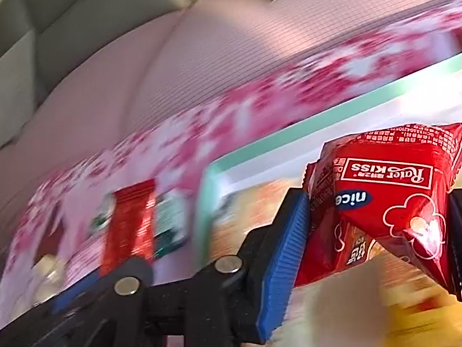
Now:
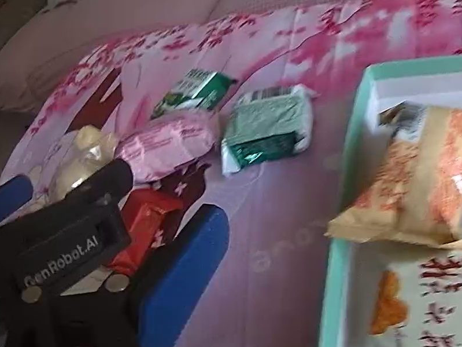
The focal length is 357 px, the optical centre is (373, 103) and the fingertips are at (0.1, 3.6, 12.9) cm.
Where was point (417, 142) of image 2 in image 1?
[230, 221]
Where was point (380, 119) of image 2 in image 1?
[221, 206]
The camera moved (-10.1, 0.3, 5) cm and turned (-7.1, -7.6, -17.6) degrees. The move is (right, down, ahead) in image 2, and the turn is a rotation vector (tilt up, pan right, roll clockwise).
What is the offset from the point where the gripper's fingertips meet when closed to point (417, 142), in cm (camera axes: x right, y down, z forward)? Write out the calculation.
Same point in image 1: (230, 221)
Lens distortion: too large to triangulate
Depth: about 17.2 cm
Right of the camera = (x - centre x) * depth / focal length = (417 - 373) * 17.2 / 357 = 2.1 cm
Down from the camera = (y - centre y) * depth / focal length = (142 - 103) * 17.2 / 357 = 1.9 cm
From the fingertips = (right, down, depth) - fingertips = (2.1, 1.9, 17.2) - (0.1, 3.6, 12.9) = (2.0, -1.7, 4.3) cm
Would the fingertips close on that exact spot? no
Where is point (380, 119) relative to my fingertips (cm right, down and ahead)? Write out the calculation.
Same point in image 1: (221, 206)
Lens distortion: too large to triangulate
Depth: about 22.6 cm
Right of the camera = (x - centre x) * depth / focal length = (380 - 373) * 22.6 / 357 = 0.4 cm
Down from the camera = (y - centre y) * depth / focal length = (119 - 103) * 22.6 / 357 = 1.0 cm
From the fingertips = (right, down, depth) - fingertips = (0.4, 1.0, 22.6) - (0.1, 3.6, 12.9) = (0.3, -2.6, 9.7) cm
Would the fingertips close on that exact spot? no
